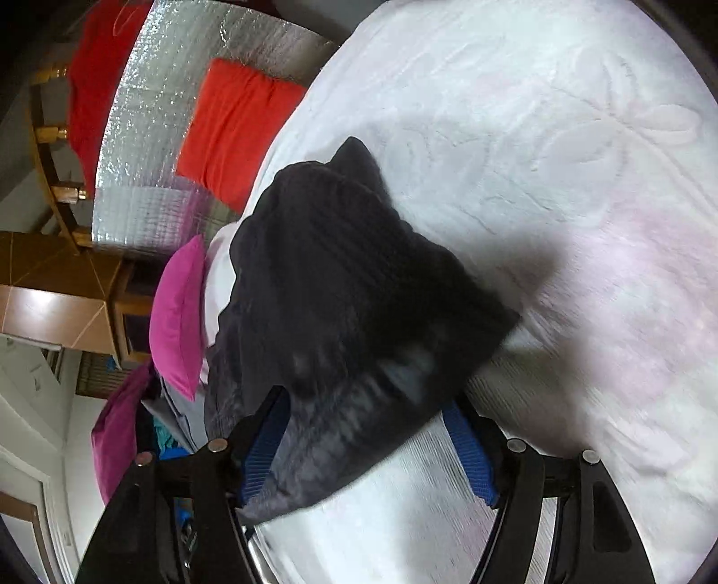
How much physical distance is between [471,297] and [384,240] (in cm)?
5.5

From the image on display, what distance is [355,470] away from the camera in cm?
13.9

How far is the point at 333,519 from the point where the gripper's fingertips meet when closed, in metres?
0.145

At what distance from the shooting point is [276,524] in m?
0.280

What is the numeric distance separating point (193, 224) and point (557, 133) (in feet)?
3.596

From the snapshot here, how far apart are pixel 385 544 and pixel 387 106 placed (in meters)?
0.339

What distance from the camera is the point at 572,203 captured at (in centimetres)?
8.4

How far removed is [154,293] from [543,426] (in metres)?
1.180

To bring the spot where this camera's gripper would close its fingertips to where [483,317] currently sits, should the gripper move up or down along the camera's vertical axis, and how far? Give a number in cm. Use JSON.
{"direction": "up", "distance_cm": 3.6}

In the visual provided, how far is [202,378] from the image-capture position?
738mm

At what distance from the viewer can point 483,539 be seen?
9.1cm

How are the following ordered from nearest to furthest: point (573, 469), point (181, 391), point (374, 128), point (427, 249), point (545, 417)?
1. point (573, 469)
2. point (545, 417)
3. point (427, 249)
4. point (374, 128)
5. point (181, 391)

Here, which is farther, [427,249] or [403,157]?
[403,157]

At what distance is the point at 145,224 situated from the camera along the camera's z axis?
744 millimetres

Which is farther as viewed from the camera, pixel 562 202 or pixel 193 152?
pixel 193 152

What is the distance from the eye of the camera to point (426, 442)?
0.130 m

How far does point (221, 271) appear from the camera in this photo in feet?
1.868

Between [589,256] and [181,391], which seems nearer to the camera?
[589,256]

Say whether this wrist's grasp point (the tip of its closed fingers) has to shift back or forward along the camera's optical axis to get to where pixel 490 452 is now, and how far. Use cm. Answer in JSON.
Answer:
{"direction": "back", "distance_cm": 5.8}

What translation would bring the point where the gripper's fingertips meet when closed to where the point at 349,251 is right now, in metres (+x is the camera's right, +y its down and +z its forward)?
(-0.009, -0.072, 0.020)

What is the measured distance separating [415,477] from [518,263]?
12.0 cm

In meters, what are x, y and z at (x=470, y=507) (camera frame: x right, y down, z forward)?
(0.051, 0.091, 0.102)

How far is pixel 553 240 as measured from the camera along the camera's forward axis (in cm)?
9.3

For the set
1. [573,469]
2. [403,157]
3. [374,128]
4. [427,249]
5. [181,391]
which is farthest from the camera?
[181,391]

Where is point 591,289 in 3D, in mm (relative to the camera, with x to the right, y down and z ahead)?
(87, -10, 79)

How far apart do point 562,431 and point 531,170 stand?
11.6 centimetres

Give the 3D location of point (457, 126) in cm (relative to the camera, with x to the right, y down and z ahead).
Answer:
(5.8, -11.9, 13.5)
